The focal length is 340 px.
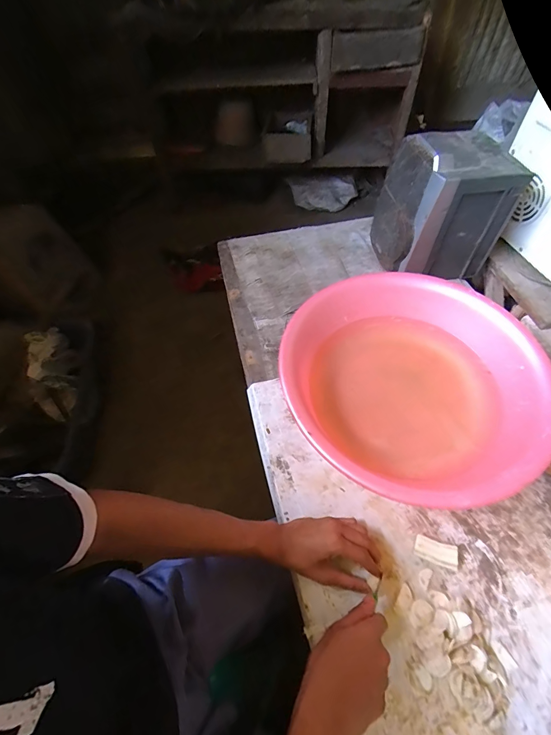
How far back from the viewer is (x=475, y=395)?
1.925 feet

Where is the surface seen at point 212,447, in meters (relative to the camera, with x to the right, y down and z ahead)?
(-0.225, 0.287, 1.217)

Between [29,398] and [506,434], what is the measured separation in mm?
1368

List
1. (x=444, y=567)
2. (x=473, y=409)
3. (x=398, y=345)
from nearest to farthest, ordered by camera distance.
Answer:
(x=444, y=567) → (x=473, y=409) → (x=398, y=345)

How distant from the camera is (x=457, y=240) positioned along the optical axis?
0.701 meters

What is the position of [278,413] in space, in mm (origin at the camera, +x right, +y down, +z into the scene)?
(6, 83, 614)

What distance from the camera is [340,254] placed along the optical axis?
0.865 meters

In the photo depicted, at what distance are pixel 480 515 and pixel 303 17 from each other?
2.250 metres

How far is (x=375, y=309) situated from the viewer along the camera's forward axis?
26.58 inches

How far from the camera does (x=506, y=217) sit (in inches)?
26.24

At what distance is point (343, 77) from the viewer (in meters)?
1.583

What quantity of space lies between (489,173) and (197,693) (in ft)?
2.951

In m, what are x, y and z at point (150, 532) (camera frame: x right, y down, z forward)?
(-0.134, 0.178, 0.369)

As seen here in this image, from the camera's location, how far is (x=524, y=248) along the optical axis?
2.489 ft

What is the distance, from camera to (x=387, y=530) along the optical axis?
0.494m

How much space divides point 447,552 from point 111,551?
0.428m

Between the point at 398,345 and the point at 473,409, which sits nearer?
the point at 473,409

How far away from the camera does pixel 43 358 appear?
1041mm

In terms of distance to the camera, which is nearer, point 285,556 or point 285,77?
point 285,556

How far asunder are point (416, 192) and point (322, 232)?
0.312 meters

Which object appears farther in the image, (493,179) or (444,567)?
(493,179)

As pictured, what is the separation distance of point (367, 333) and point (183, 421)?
0.844m

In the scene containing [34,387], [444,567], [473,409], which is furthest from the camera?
[34,387]
